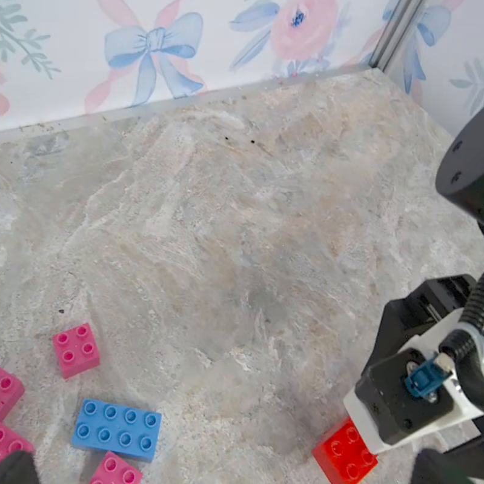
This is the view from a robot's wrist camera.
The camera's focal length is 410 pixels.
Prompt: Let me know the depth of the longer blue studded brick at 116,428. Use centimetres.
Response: Roughly 31.7 centimetres.

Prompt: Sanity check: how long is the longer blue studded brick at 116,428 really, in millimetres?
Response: Roughly 64 millimetres.

